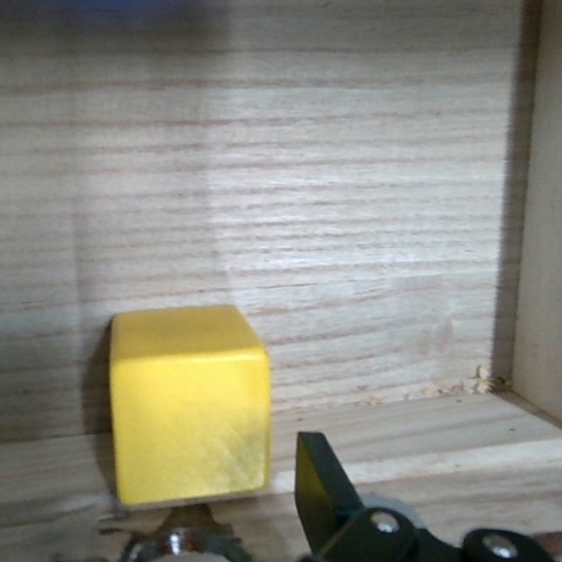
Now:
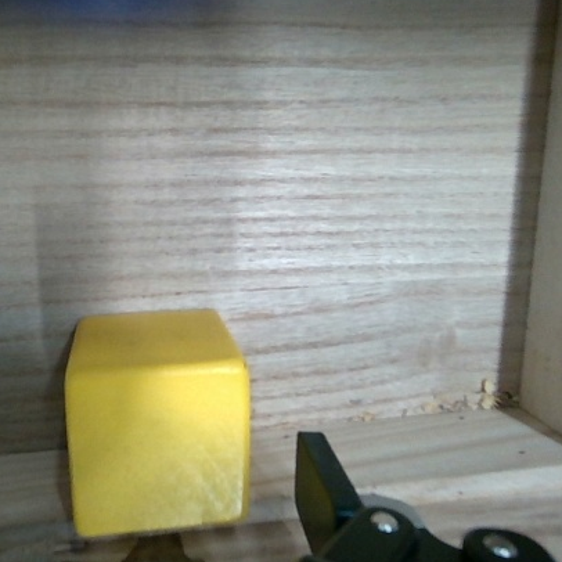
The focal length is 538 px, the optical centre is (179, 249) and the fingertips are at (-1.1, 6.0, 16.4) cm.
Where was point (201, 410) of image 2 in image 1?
[228, 392]
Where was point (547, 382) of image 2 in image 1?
[535, 367]
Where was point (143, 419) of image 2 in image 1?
[178, 401]
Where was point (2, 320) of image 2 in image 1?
[44, 317]
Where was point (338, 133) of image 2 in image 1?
[343, 146]
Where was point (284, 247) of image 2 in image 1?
[296, 248]
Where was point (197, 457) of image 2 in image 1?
[225, 434]
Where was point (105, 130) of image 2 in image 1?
[136, 147]
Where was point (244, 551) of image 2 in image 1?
[266, 517]
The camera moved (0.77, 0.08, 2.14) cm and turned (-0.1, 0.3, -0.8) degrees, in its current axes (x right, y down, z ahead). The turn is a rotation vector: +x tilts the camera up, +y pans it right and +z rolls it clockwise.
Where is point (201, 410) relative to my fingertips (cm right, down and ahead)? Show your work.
Same point in image 1: (228, 392)
Lens distortion: small
With the camera's turn undone = (228, 392) rotated by (0.1, -0.3, 0.8) degrees = (223, 392)
Shift in x = 223 - 201 = 22 px
Pixels from centre = 223 - 179 = 44 px
Depth = (focal length · move right - pixels from centre · move ahead) / shift = (538 · 0.77 - 44 · 2.14) / 22 = (414.26 - 94.16) / 22 = 320.1 / 22 = 14.6 cm
Right of the camera = (x - centre x) · depth / focal length = (201 - 179) · 14.6 / 538 = 0.6 cm
Down from the camera = (y - centre y) · depth / focal length = (410 - 249) · 14.6 / 538 = 4.4 cm
Offset = (right, down, depth) - fingertips = (0.6, 4.4, 14.6) - (-1.1, 6.0, 16.4) = (1.7, -1.6, -1.8) cm
Between the fingers? no
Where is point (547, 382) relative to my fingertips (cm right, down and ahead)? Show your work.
Same point in image 1: (535, 367)
Lens distortion: small
With the camera's turn undone = (535, 367) rotated by (0.1, -0.3, 0.8) degrees = (529, 371)
Shift in x = 529 - 547 = -18 px
Pixels from centre = 529 - 179 = 350 px
Depth = (focal length · move right - pixels from centre · move ahead) / shift = (538 · 0.77 - 350 · 2.14) / (-18) = (414.26 - 749) / (-18) = -334.74 / (-18) = 18.6 cm
Right of the camera ≈ 12.9 cm
Down from the camera ≈ 4.7 cm
Offset = (right, down, depth) - fingertips = (12.9, 4.7, 18.6) - (-1.1, 6.0, 16.4) = (14.0, -1.3, 2.2) cm
Between the fingers? no
